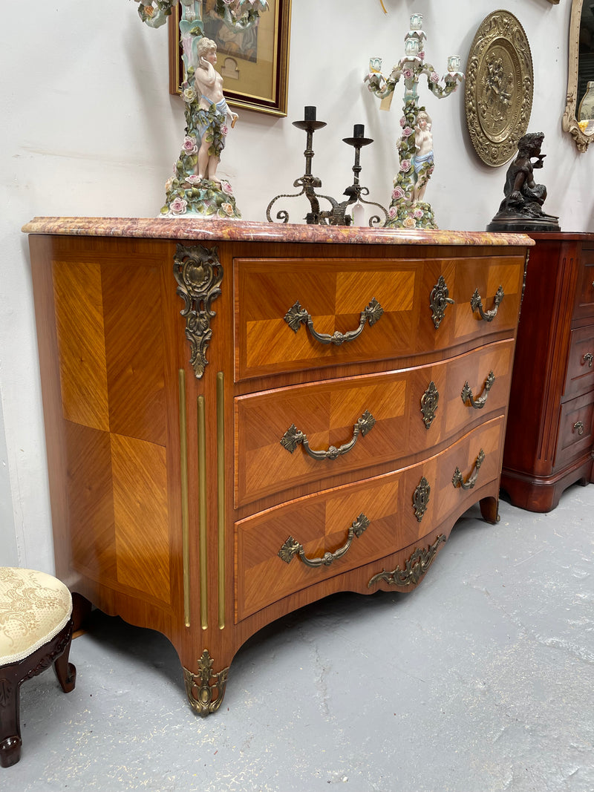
dist the pink marble top located at (252, 233) to the black metal candle holder located at (315, 182) in feet? Format: JSON -> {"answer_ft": 2.3}
dist the wooden chest of drawers located at (266, 413) to the embossed brass charger located at (499, 87) in feet? Format: JSON -> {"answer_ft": 6.9}
dist point (451, 170) to point (557, 34) in feet? Format: JSON -> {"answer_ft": 3.3}
dist point (1, 515) to point (492, 154) in feet? Format: JSON -> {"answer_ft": 7.6}
Can you see whether the black metal candle holder located at (315, 182) or the embossed brass charger is farther from the camera? Format: JSON -> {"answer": "embossed brass charger"}
Compare the wooden chest of drawers located at (266, 413) with point (557, 34): which one is closer to the camera? Format: JSON -> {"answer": "wooden chest of drawers located at (266, 413)"}
Need to know the nearer one: point (492, 154) or the pink marble top. Format: JSON -> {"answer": "pink marble top"}
